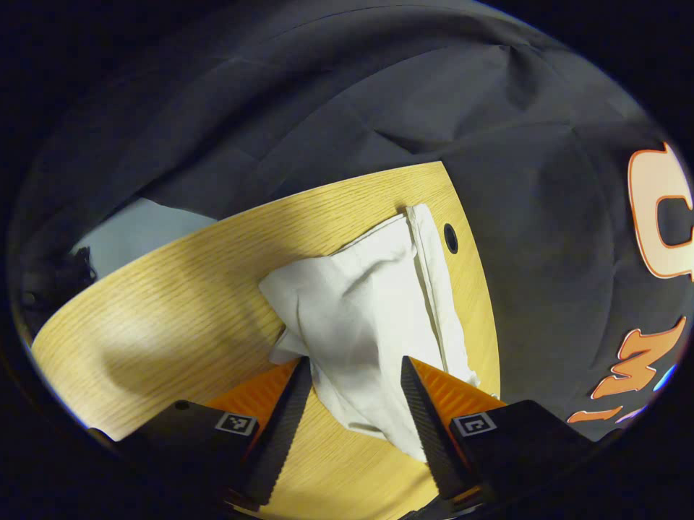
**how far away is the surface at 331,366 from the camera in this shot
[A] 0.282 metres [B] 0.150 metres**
[B] 0.150 metres

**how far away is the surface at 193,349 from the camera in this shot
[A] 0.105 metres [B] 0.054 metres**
[A] 0.105 metres

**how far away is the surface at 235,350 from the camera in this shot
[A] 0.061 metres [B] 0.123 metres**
[B] 0.123 metres

